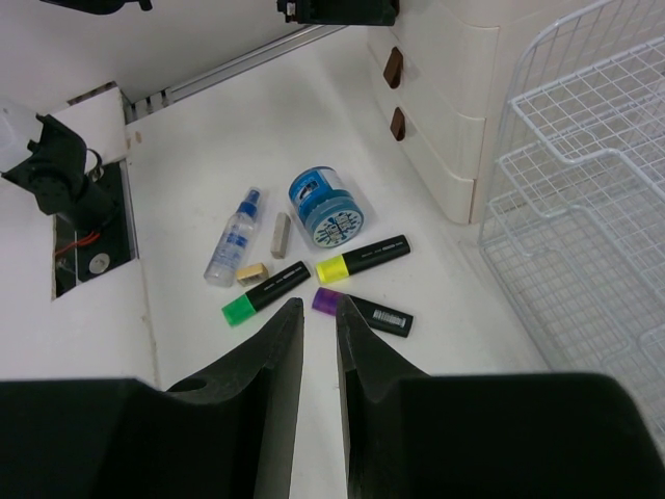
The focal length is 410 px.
(1) Depth estimate for pixel 247,299, please.
Solution: It's about 451 millimetres away.
(2) From the camera, how far is pixel 468,437?
Solution: Its depth is about 31 millimetres.
(3) From the camera's point of view, which is nearer: pixel 164,150 or pixel 582,21?
Solution: Pixel 582,21 is the nearer one.
(4) how far away is pixel 16,64 from the camera in this shot
Solution: Pixel 16,64 sits about 674 millimetres away.
(5) Looking at this photo, is pixel 321,423 farther from the camera than pixel 2,303?
Solution: No
